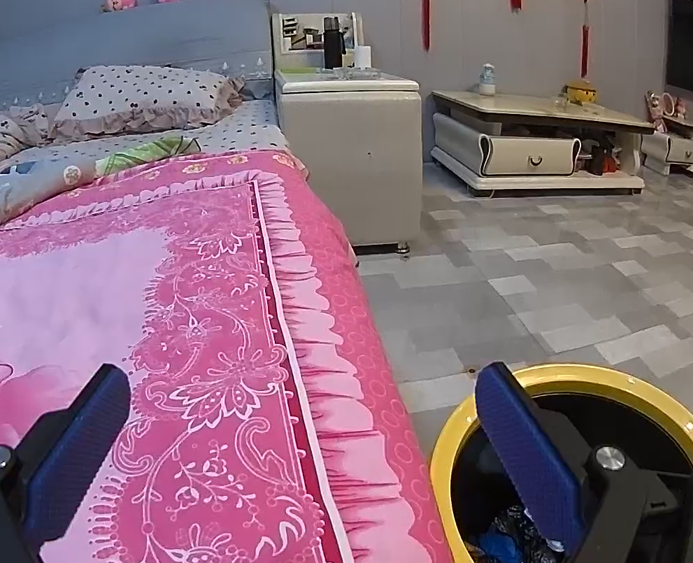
Guess how far pixel (464,391) is from the lens. Answer: 0.975 metres.
What distance is pixel (309,361) from the camera at? Answer: 0.312 metres.
Compare pixel (13,353) with pixel (643,22): which one is closer to the camera? Answer: Pixel (13,353).
